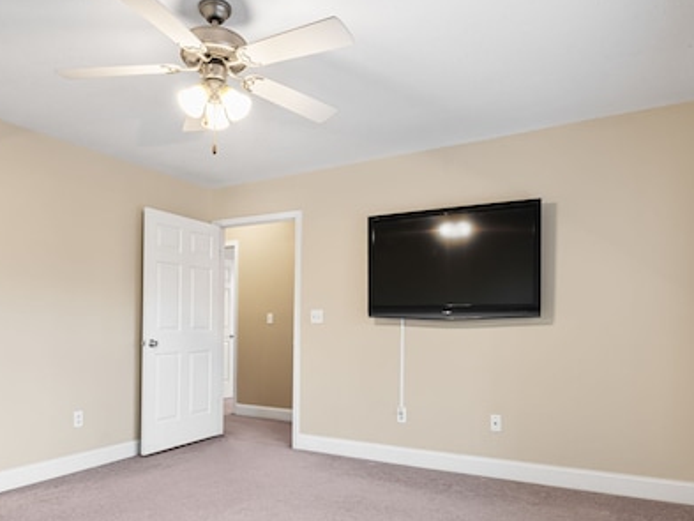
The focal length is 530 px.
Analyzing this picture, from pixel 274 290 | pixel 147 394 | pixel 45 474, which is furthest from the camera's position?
pixel 274 290

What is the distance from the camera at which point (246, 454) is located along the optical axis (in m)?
4.22

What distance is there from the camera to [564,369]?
141 inches

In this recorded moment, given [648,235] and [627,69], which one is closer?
[627,69]

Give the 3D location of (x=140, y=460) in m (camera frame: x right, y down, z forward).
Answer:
(-1.61, 1.56, 3.97)

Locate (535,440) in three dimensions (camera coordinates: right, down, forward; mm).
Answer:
(1263, 1218, 3612)

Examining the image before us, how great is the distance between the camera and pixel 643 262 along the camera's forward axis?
3.45 meters

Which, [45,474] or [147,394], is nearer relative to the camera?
[45,474]

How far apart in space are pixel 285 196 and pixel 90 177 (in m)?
1.59

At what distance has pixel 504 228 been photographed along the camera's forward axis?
3.73 m

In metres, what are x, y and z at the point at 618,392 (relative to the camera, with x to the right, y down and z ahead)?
(1.70, 0.84, 3.43)

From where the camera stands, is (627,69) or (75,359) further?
(75,359)

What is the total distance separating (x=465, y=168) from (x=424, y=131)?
47 centimetres

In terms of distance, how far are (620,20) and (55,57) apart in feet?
8.53

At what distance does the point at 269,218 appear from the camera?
4799 millimetres

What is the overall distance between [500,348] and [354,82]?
2.05 m

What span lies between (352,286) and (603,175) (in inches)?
76.3

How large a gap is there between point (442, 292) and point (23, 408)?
2.97 meters

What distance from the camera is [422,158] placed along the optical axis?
4210 millimetres

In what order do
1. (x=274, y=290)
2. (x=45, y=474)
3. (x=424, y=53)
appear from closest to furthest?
1. (x=424, y=53)
2. (x=45, y=474)
3. (x=274, y=290)

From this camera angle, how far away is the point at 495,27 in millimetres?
2480

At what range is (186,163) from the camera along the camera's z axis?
4.38 meters

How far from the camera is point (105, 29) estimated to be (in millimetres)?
2373
